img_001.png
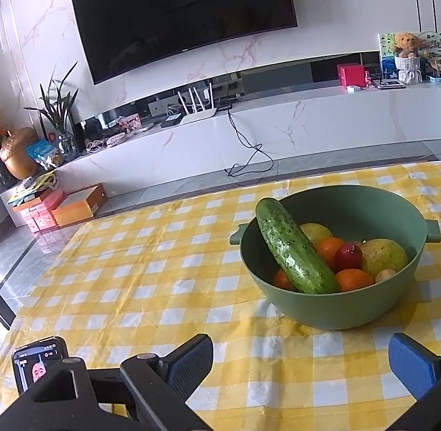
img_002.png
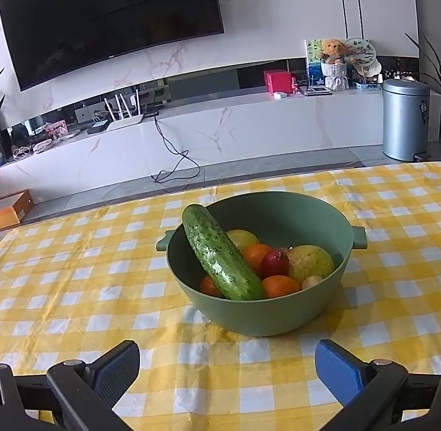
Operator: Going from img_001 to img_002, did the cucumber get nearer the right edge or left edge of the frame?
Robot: left edge
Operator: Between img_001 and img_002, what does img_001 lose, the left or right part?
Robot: right
